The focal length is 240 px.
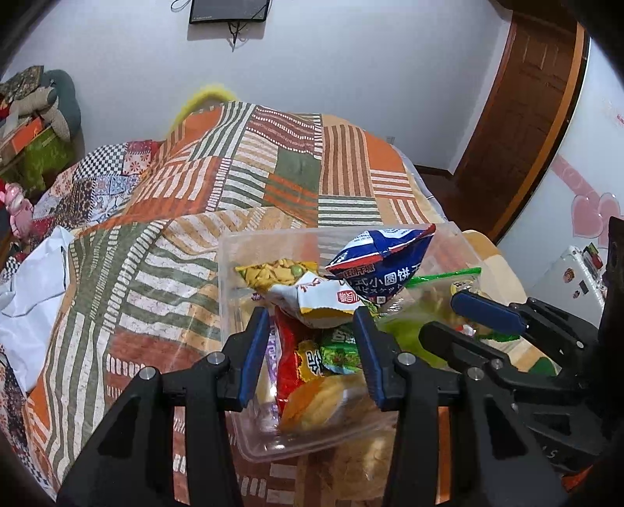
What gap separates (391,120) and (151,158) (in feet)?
5.099

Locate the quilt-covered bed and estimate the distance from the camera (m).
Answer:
[273,163], 0.448 m

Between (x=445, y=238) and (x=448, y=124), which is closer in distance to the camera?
(x=445, y=238)

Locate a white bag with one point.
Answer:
(31, 296)

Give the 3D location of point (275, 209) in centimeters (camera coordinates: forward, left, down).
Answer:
(39.1, 6.2, -7.1)

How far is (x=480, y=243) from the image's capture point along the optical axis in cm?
33.4

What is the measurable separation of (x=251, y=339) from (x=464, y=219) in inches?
79.56

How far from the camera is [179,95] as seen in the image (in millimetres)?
957

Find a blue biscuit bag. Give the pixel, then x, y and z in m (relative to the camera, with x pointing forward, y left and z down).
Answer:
(384, 268), at (0.177, -0.055, 0.013)

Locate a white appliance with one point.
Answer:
[573, 272]

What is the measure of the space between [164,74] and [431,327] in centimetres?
148.8

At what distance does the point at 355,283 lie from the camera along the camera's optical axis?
0.590 feet

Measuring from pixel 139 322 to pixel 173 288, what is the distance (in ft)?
0.163

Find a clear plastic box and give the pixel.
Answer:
(228, 280)

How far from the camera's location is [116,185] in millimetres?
568

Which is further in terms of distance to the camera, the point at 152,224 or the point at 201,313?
the point at 152,224

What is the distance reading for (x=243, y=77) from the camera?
1.020 metres

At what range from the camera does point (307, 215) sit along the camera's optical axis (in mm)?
447

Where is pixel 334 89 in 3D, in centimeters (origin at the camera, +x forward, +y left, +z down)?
(122.9, -13.6, -99.8)

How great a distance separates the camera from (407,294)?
19.8cm

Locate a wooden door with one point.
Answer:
(519, 109)

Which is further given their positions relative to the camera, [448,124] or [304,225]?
[448,124]

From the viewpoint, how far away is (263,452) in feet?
0.289
